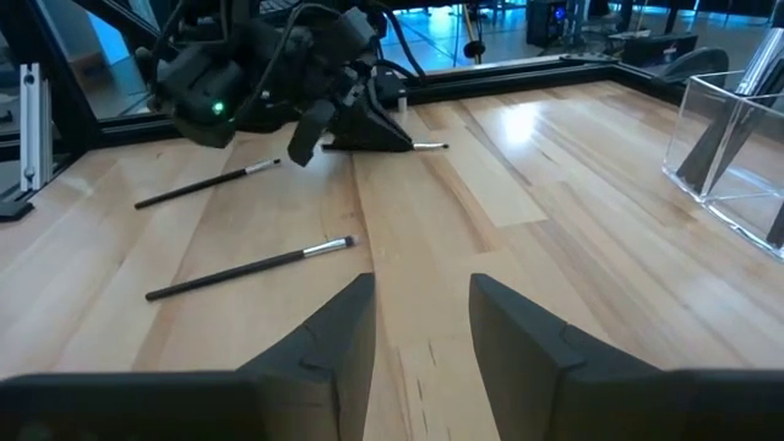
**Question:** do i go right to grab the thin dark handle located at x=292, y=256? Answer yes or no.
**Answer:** no

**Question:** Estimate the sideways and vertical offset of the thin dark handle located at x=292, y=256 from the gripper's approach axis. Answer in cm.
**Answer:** left by 7.9 centimeters, then down by 6.6 centimeters

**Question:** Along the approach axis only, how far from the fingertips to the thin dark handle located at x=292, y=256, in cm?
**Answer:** about 15.8 centimeters

